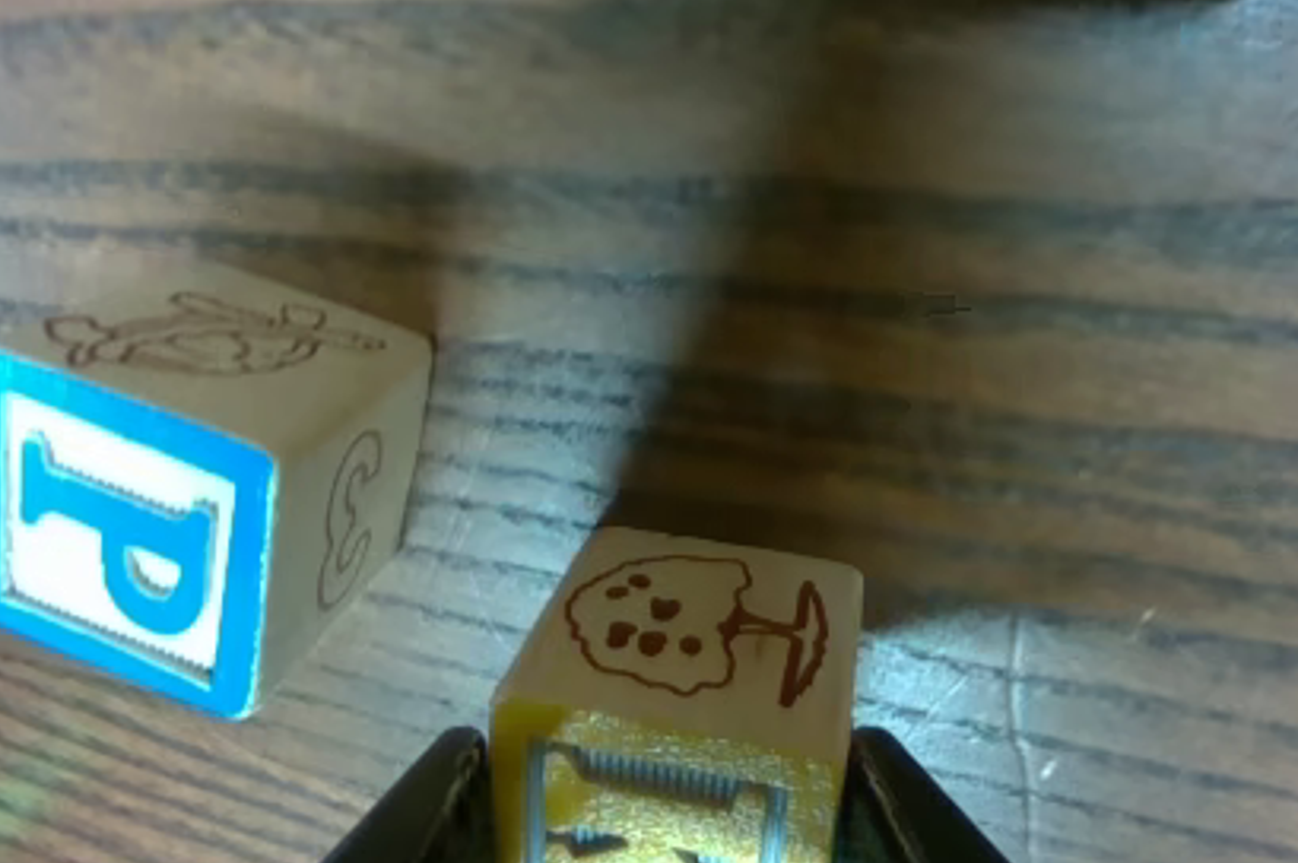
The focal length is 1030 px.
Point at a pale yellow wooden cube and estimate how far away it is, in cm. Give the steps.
Pixel: (668, 715)
Opposite edges: (492, 731), (838, 783)
Span in the image = √((838 - 492)² + (783 - 731)²) = 350 px
True span ≈ 2.8 cm
Distance = focal length × true span / span in the image = 1030 × 2.8 / 350 = 8.2 cm
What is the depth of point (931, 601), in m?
0.108
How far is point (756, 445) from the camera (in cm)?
10.6
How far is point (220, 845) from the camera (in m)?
0.149
